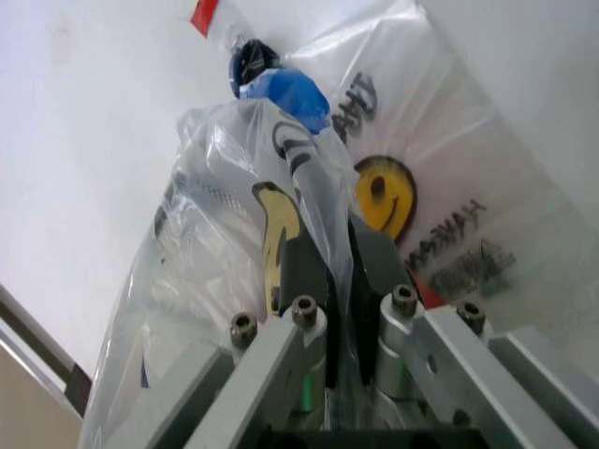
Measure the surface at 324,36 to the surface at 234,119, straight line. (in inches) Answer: They're about 8.2 inches apart.
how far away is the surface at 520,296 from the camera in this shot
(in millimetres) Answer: Roughly 320 millimetres from the viewpoint.
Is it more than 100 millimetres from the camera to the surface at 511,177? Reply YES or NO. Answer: YES.
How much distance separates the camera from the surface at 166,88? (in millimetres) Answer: 420 millimetres, roughly.
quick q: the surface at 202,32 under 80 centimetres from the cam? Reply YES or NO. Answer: YES.
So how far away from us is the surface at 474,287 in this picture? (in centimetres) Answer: Roughly 34.4 centimetres.
